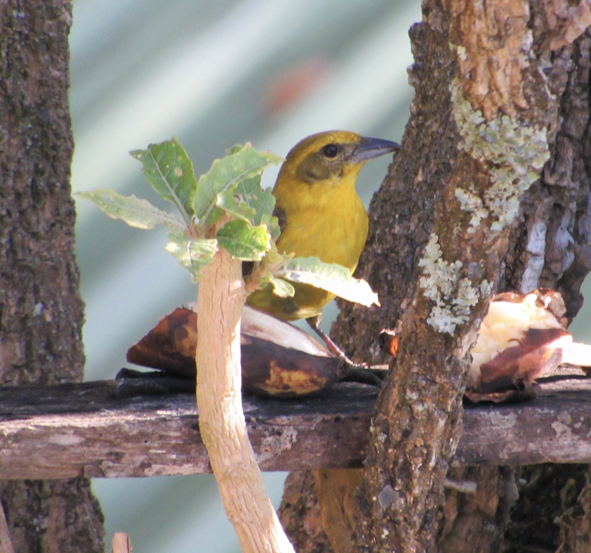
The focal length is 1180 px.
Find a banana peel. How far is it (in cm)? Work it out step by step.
Location: (260, 355)
Edge pixels: (141, 340), (348, 370)
Size in pixels = √((348 - 141)² + (370 - 340)²) = 209 px
Real size ≈ 9.6 cm
Distance = focal length · real size / size in pixels = 1180 · 9.6 / 209 = 54.2 cm
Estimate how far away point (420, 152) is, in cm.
68.1
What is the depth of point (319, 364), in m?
0.541
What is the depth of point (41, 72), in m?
0.653
